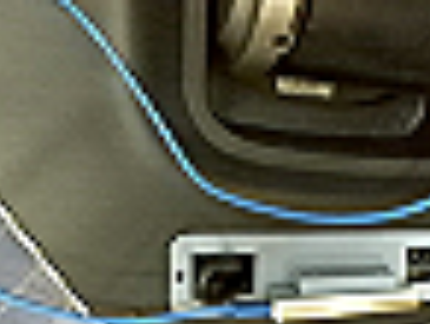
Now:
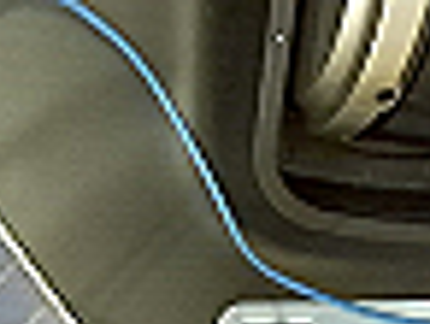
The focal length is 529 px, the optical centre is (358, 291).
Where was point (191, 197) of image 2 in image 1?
[136, 131]
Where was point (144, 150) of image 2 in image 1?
[89, 93]
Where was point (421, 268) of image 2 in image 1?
[353, 201]
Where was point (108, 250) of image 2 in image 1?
[64, 185]
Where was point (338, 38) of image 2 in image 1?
out of view
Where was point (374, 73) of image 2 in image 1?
[272, 4]
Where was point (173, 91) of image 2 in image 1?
[111, 40]
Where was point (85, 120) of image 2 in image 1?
[34, 67]
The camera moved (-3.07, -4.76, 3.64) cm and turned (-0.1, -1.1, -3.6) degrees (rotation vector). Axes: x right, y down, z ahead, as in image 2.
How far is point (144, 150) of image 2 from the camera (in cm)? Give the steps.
Same point in image 1: (89, 93)
Lens distortion: small
With the camera's turn undone = (89, 93) rotated by (0.1, 1.1, 3.6) degrees = (114, 78)
Disparity in y = 78 - 150 = -72 px
Pixels from centre = 78 - 291 = -213 px
Depth = (focal length * move down - pixels from centre * move ahead) / disparity = (529 * (-4.76) - (-213) * 3.64) / (-72) = (-2518.04 - (-775.32)) / (-72) = -1742.72 / (-72) = 24.2 cm
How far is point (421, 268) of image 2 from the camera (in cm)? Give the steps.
Same point in image 1: (353, 201)
Lens distortion: small
With the camera's turn undone = (353, 201) rotated by (0.1, 1.1, 3.6) degrees = (369, 200)
Disparity in y = 200 - 268 = -68 px
Pixels from centre = 200 - 291 = -91 px
Depth = (focal length * move down - pixels from centre * move ahead) / disparity = (529 * (-4.76) - (-91) * 3.64) / (-68) = (-2518.04 - (-331.24)) / (-68) = -2186.8 / (-68) = 32.2 cm
